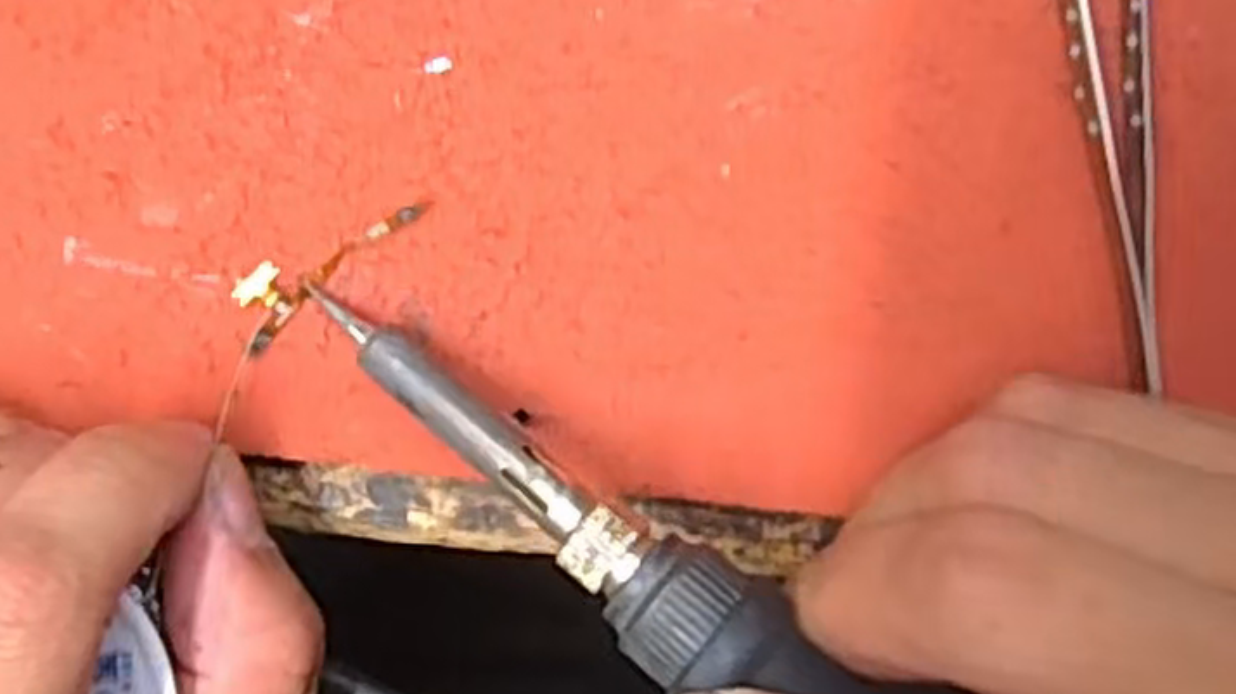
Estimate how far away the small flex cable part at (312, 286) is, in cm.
20.0
